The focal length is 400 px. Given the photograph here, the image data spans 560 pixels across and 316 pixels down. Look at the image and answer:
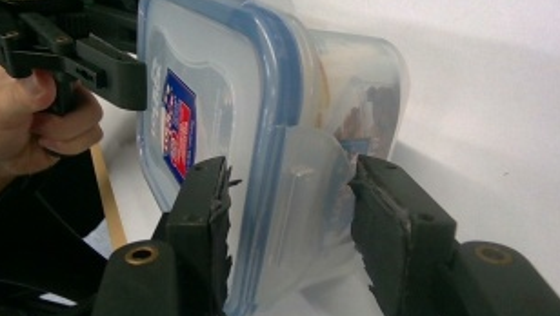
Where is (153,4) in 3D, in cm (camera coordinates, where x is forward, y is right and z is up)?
(16.9, -5.5, 6.6)

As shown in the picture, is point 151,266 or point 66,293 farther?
point 66,293

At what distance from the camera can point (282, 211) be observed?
8.9 cm

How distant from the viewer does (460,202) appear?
0.427ft

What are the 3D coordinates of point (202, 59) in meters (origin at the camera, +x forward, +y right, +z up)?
(0.119, -0.023, 0.030)

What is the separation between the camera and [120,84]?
0.175m

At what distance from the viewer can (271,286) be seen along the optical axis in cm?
9.7

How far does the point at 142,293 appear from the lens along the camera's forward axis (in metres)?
0.056

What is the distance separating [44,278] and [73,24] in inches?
14.24

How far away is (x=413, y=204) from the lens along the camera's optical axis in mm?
76

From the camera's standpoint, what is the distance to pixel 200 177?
0.088 meters

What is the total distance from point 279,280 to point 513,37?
0.121 m

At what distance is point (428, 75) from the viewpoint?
16.2 cm

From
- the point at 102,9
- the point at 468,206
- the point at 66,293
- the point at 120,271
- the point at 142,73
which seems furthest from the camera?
the point at 66,293

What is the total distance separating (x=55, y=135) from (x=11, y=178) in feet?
0.247

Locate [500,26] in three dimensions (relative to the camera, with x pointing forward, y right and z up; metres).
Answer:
(0.151, 0.081, 0.049)

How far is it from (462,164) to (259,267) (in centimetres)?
8.3

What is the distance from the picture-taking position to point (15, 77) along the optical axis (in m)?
0.186

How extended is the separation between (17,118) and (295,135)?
8.62 inches

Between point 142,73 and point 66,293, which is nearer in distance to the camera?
point 142,73

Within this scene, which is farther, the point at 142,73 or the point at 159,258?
the point at 142,73

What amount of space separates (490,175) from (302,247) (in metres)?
0.070

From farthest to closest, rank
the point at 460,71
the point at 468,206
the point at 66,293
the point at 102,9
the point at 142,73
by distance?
the point at 66,293
the point at 102,9
the point at 142,73
the point at 460,71
the point at 468,206
